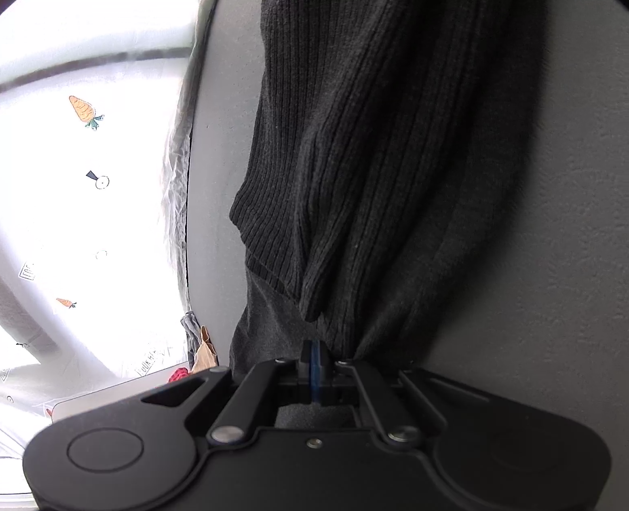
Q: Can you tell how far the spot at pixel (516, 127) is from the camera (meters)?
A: Depth: 0.064 meters.
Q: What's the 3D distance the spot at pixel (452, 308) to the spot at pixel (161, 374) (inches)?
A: 34.2 inches
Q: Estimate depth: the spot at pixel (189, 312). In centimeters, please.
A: 71.0 centimeters from the camera.
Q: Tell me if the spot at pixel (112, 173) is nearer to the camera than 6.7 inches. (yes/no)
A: No.
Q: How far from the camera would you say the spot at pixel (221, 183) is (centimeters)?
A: The depth is 29.3 centimeters.
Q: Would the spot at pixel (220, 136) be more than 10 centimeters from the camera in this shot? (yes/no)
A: Yes.
